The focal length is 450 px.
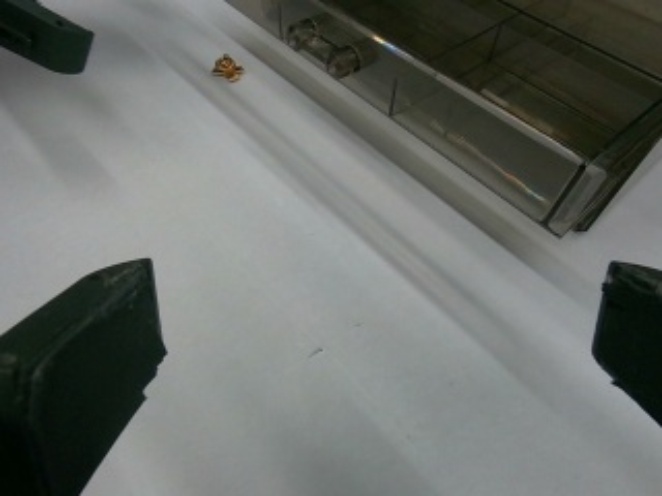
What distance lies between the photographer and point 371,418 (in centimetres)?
14.8

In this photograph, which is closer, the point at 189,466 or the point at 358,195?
the point at 189,466

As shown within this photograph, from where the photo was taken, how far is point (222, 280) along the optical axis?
0.178 metres

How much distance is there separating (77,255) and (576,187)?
0.183 meters

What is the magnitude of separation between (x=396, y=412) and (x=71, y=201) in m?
0.163

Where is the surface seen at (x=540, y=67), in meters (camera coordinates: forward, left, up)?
(0.169, -0.080, 0.069)

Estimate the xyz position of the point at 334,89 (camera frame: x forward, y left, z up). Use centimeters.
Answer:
(24.9, -0.2, 8.8)

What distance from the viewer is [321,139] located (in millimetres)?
226

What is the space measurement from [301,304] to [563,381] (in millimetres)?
98

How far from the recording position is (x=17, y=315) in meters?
0.167

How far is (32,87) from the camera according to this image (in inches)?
9.63

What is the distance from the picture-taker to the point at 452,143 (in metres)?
0.160

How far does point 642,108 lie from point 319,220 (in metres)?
0.125

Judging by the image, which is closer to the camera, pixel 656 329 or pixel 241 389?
pixel 656 329

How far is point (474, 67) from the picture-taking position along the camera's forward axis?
191mm

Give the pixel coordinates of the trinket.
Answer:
[228,67]

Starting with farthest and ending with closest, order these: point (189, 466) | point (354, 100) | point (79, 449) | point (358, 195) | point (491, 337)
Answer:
point (354, 100) > point (358, 195) > point (491, 337) > point (189, 466) > point (79, 449)

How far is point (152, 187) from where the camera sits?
0.205 metres
